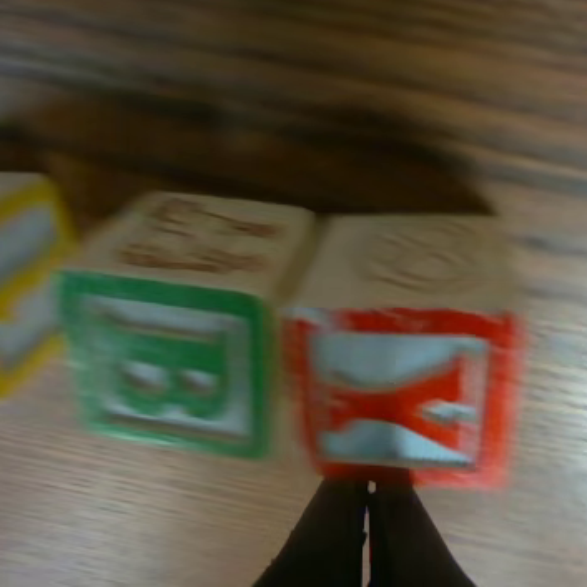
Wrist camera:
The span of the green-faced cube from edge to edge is 2.9 centimetres.
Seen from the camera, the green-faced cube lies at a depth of 6.9 centimetres.
